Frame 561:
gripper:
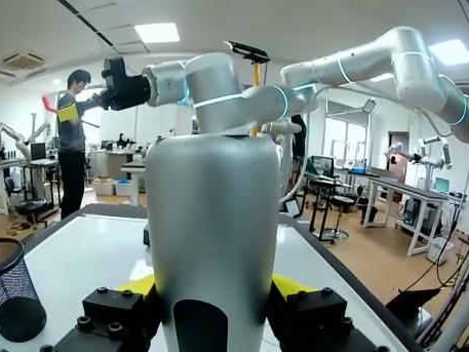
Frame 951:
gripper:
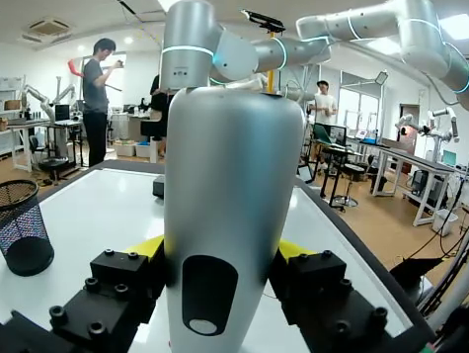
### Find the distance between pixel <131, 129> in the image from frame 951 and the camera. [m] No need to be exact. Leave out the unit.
3.7

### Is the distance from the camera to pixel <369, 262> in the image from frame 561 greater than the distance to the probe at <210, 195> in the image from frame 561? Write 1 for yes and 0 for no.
1

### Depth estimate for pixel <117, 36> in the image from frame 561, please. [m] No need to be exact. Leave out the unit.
2.5

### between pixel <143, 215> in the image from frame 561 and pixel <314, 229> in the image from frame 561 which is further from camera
pixel <314, 229> in the image from frame 561

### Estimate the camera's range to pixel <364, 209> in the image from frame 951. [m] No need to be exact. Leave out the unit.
2.3

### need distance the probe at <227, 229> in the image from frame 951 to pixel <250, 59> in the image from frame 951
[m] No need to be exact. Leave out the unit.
0.4

